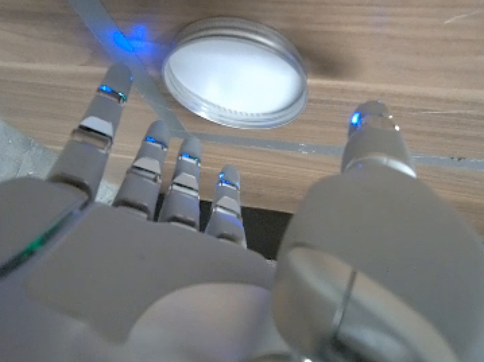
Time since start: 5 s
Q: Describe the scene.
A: A grey robotic hand with jointed fingers reaches over a wood-grain surface. A round lid with a metallic rim lies just beyond the fingertips. Strips of grey tape run across the surface, and small blue lights glow on the fingers.
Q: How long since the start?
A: It has been 5 s since the start.
Q: Does the jar lid at (x=232, y=73) measure less than 40 millimetres from side to side? Return a boolean.
A: false
Q: How much distance separates the camera from the jar lid at (x=232, y=73)? Roughly is fine. Write numbers in words.
A: one hundred sixty-nine millimetres
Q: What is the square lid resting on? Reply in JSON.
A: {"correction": "The lid is round, not square.", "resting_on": "a wood-grain surface"}
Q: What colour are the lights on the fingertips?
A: The lights on the fingertips are blue.
